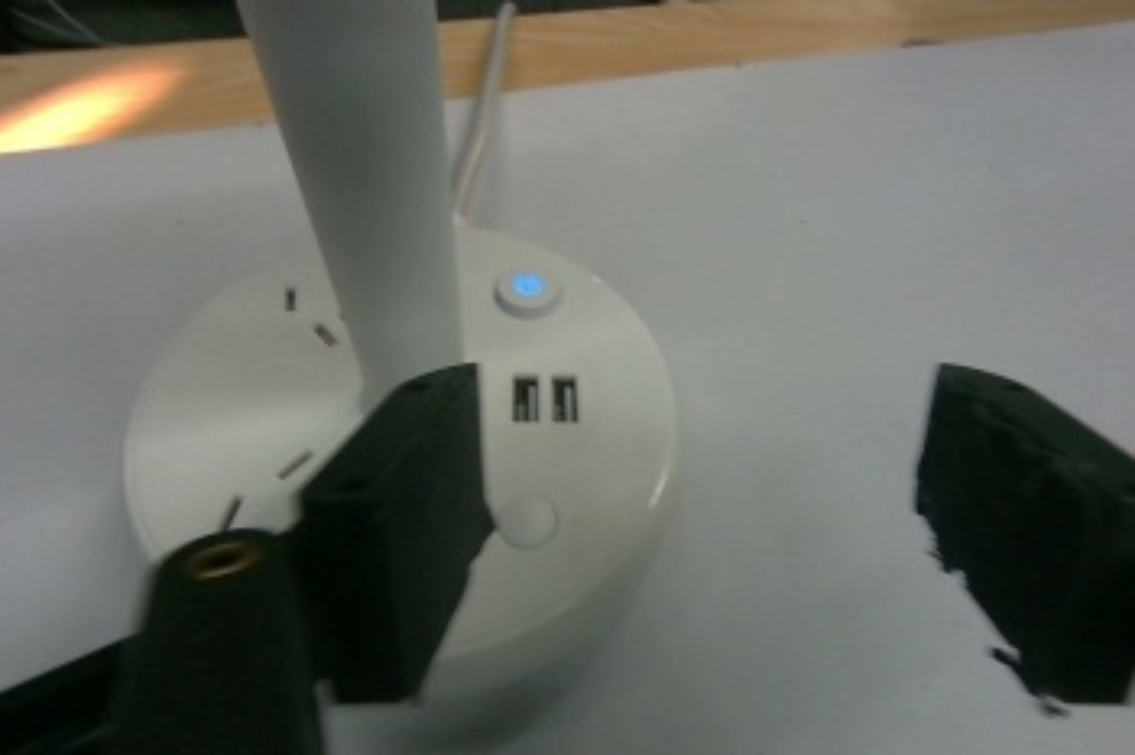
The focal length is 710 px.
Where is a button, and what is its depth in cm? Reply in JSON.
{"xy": [526, 520], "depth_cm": 14.0}
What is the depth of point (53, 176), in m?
0.22
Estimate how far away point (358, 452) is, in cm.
7.7
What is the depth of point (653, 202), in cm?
24.9
